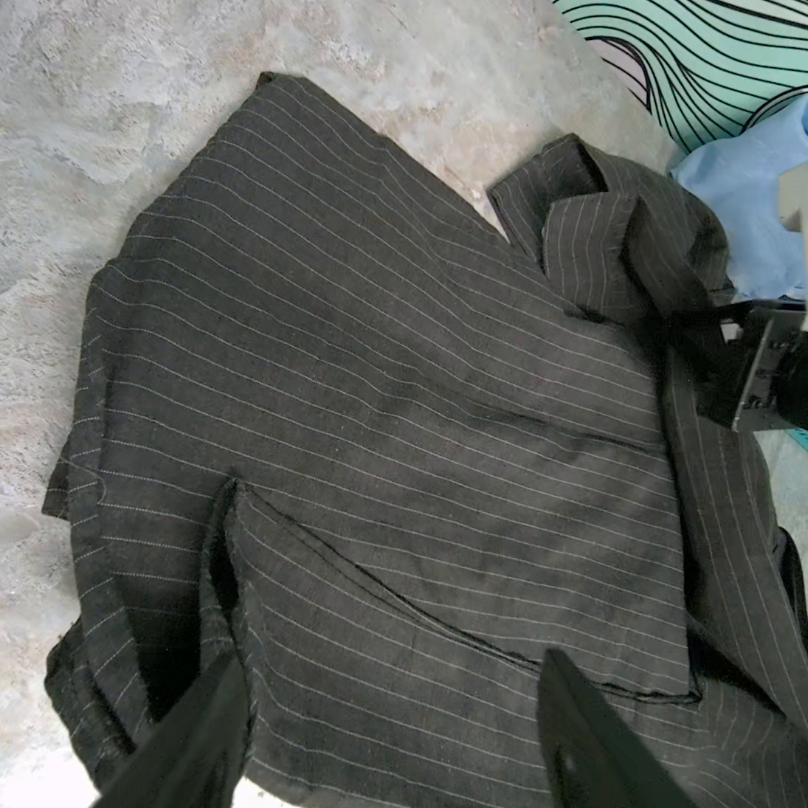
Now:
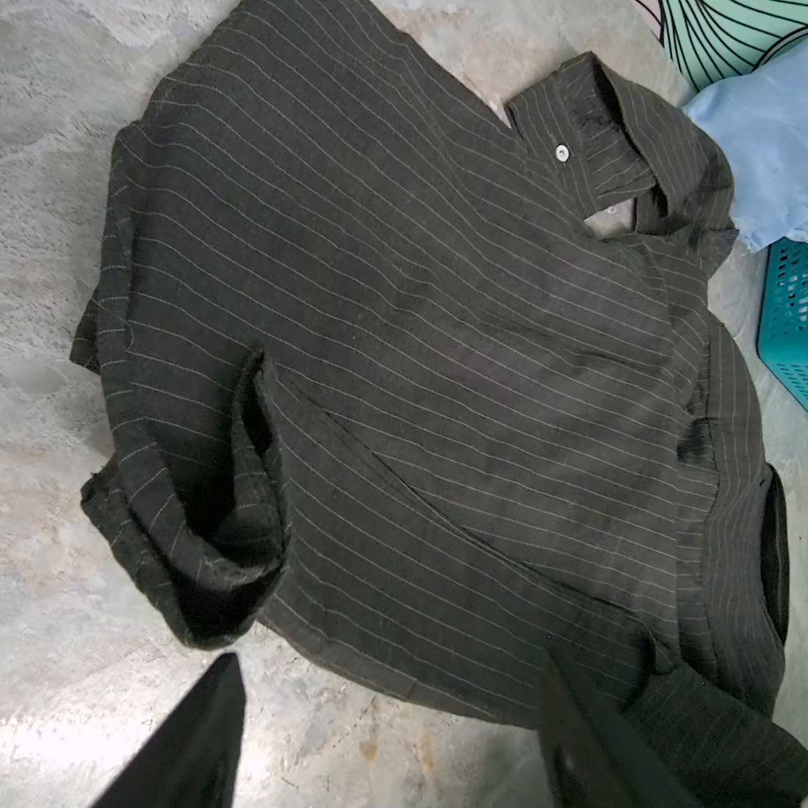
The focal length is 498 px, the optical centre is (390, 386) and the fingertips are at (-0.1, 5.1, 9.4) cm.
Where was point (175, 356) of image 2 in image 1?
[149, 501]
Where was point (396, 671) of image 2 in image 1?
[387, 804]
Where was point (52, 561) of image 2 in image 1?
[21, 717]
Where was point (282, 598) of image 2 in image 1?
[258, 758]
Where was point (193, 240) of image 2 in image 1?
[170, 376]
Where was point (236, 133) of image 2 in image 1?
[213, 260]
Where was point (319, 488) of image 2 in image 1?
[300, 610]
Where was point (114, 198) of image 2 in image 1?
[88, 344]
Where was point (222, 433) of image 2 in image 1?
[196, 577]
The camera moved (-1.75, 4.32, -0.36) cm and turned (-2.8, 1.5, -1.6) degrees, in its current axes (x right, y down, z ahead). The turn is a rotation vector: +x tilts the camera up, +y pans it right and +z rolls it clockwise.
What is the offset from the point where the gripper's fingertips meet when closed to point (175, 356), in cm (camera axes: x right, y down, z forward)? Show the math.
Match in image 1: (149, 501)
Lens distortion: small, but non-square pixels can throw off triangulation
Depth by eye ≈ 21.7 cm
Right of the camera = (x - centre x) · depth / focal length = (175 - 390) · 21.7 / 498 = -9.4 cm
Down from the camera = (y - centre y) · depth / focal length = (356 - 386) · 21.7 / 498 = -1.3 cm
From the fingertips = (right, down, depth) - fingertips = (-9.4, -1.3, 21.7) - (-0.1, 5.1, 9.4) = (-9.3, -6.4, 12.3) cm
Between the fingers? no
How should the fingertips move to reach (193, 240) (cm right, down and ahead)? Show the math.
Match in image 1: (170, 376)
Lens distortion: small, but non-square pixels can throw off triangulation
Depth by eye ≈ 23.4 cm
Right of the camera ≈ -9.3 cm
Down from the camera ≈ -6.4 cm
From the fingertips = (right, down, depth) - fingertips = (-9.3, -6.4, 23.4) - (-0.1, 5.1, 9.4) = (-9.2, -11.5, 14.0) cm
Between the fingers? no
